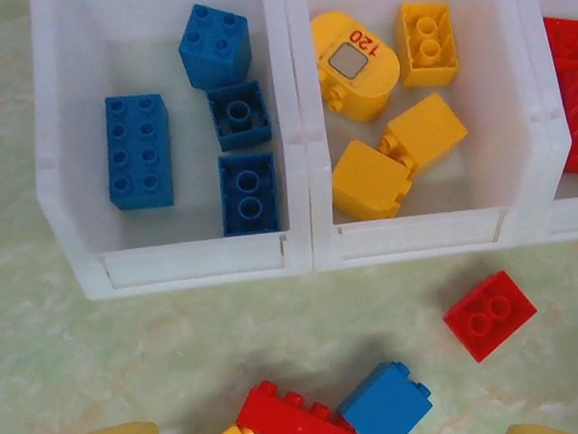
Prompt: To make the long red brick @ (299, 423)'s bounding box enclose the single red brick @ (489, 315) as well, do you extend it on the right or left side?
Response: Right.

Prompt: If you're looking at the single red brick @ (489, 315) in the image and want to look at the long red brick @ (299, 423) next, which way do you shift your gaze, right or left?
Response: Left.

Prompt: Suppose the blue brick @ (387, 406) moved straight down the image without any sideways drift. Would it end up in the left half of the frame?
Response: No.

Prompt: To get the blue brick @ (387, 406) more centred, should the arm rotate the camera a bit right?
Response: Yes.

